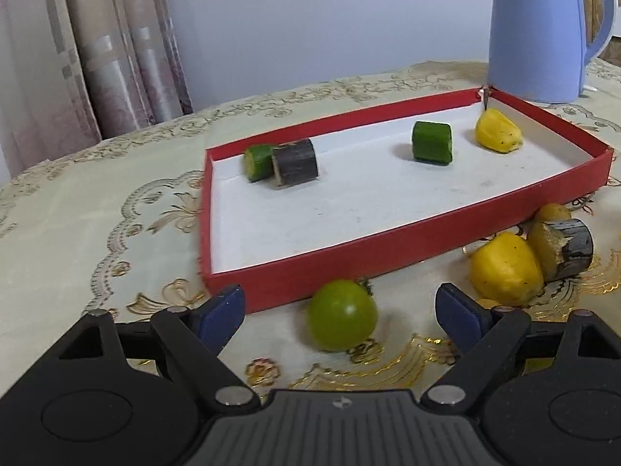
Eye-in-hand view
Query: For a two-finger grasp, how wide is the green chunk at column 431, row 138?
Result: I'd put it at 3.5 centimetres.
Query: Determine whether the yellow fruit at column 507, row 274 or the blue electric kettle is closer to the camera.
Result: The yellow fruit, it seems.
